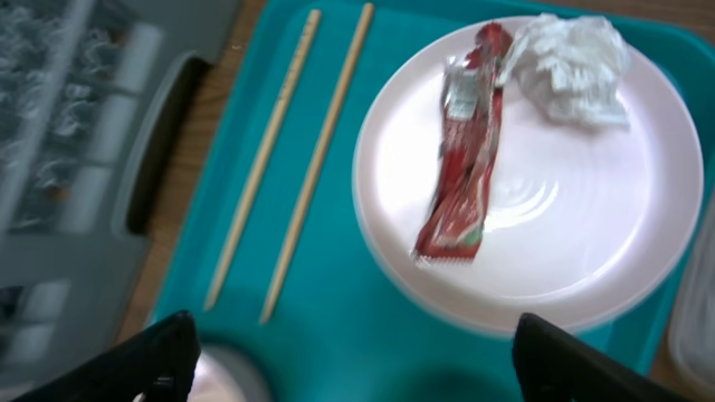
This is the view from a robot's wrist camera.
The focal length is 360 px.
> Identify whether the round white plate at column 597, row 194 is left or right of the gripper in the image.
right
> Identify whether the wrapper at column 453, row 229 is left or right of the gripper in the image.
right
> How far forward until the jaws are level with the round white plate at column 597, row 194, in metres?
approx. 0.120 m
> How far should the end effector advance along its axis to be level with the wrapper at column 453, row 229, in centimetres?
approx. 12.0 cm
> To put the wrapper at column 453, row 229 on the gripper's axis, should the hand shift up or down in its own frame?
down
